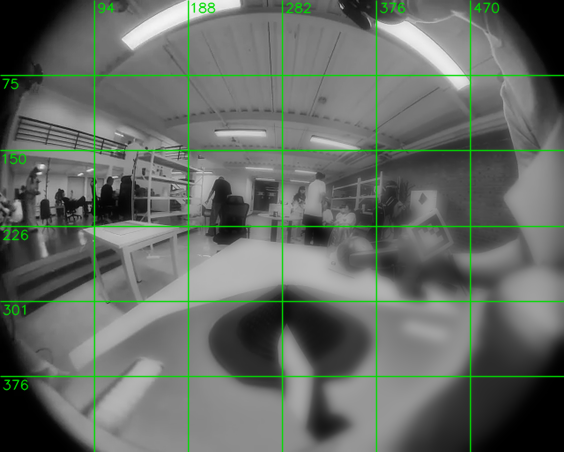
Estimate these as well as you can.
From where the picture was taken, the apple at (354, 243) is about 0.25 m away.
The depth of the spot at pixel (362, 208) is 3.32 m.
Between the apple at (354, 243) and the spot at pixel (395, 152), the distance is 3.70 m.
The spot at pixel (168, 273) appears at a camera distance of 1.50 m.
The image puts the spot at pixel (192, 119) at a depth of 2.13 m.
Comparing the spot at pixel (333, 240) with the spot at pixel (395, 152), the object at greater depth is the spot at pixel (395, 152).
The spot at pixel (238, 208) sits 2.33 m from the camera.
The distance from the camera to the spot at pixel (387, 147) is 2.66 m.
